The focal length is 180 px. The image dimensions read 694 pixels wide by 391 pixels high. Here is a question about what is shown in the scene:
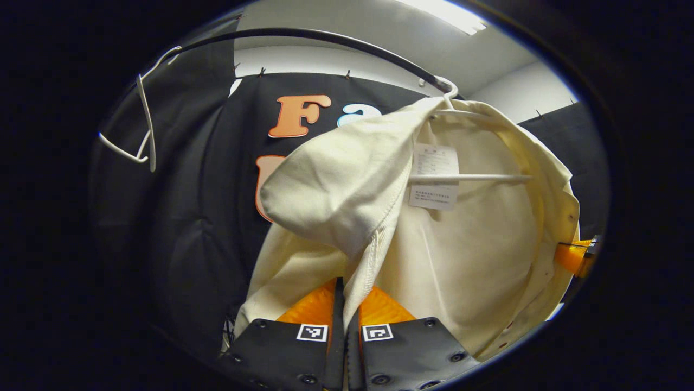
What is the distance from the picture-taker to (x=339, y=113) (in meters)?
0.714

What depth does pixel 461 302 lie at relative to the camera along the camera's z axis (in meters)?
0.129

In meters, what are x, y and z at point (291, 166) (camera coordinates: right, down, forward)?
(-0.037, -0.024, 0.112)

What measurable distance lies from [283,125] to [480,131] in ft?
2.351

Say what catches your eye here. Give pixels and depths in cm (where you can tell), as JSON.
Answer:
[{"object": "white care label", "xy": [435, 195], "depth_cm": 15.3}, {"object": "black rail", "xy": [326, 37]}, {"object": "white hanger", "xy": [471, 177]}, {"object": "cream shirt", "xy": [466, 255], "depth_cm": 14.5}]

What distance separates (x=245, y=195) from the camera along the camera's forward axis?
614mm

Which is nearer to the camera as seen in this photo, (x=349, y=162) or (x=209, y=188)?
(x=349, y=162)

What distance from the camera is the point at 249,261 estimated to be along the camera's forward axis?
0.600 metres

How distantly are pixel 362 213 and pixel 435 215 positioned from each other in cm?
9.1

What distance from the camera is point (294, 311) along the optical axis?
0.256ft

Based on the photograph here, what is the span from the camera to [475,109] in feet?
0.487

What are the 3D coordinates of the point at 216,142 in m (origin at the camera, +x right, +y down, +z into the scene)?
(-0.578, -0.278, 0.570)

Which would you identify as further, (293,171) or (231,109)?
(231,109)

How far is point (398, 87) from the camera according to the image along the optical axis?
86.2 cm

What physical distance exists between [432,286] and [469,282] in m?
0.054

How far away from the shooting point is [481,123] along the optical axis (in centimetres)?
15.3

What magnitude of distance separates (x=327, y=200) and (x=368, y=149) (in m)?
0.052

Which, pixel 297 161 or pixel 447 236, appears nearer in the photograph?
pixel 297 161
